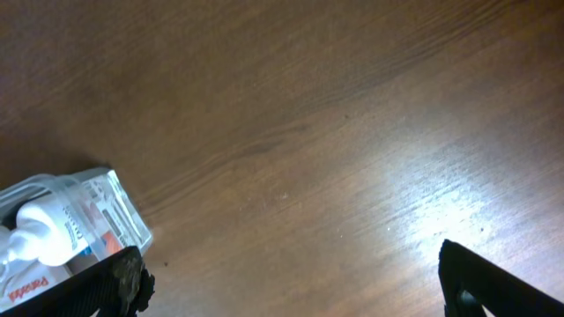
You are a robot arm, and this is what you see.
Exercise: find the lateral displacement from the fingertips to the white bottle at pixel column 48, row 240. Answer: 20 cm left.
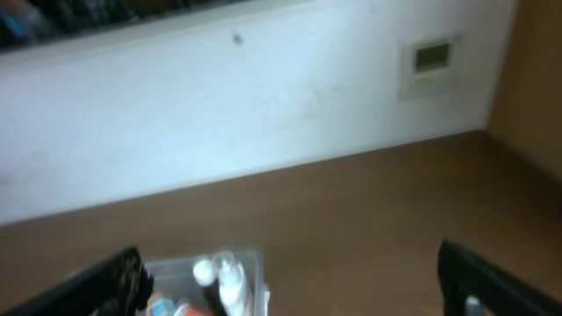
Exercise: find the lateral displacement from the fingertips to the white cap at pixel column 204, row 270. Answer: 11 cm left.
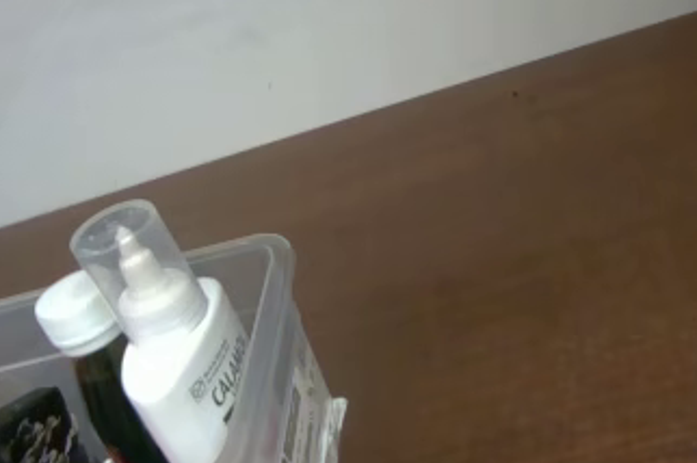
Exercise: find the lateral displacement from the fingertips to the dark bottle at pixel column 81, row 329. Answer: 12 cm left.
